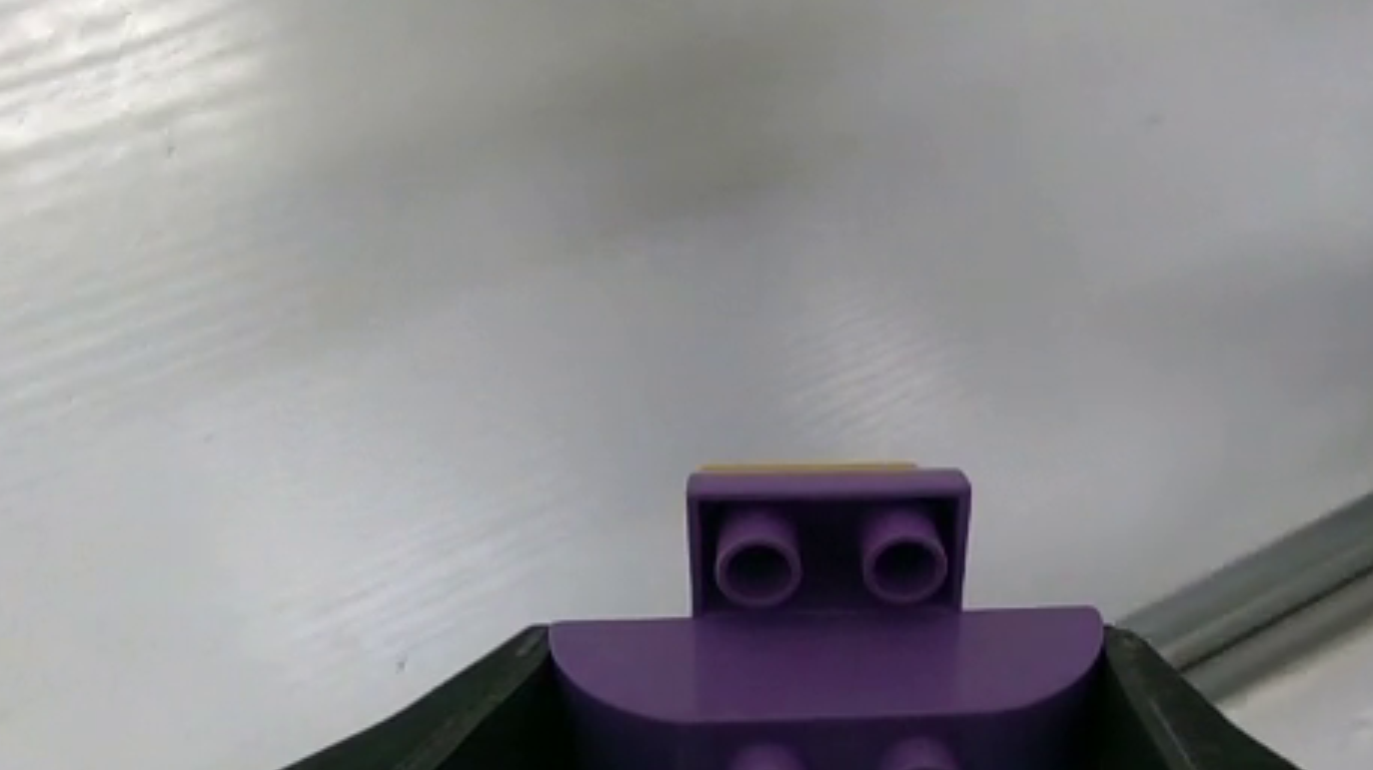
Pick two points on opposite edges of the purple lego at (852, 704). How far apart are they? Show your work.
Real span ≈ 5.4 cm
Endpoints: (573, 714), (1082, 697)
Span in pixels = √((1082 - 573)² + (714 - 697)²) = 509 px
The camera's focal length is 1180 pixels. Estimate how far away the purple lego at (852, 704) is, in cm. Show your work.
Depth = focal length · real span / span in pixels = 1180 · 5.4 / 509 = 12.5 cm
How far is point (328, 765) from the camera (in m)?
0.101
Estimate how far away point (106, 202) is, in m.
0.215
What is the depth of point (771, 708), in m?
0.120
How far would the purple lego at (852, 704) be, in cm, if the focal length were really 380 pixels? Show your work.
Depth = focal length · real span / span in pixels = 380 · 5.4 / 509 = 4.0 cm
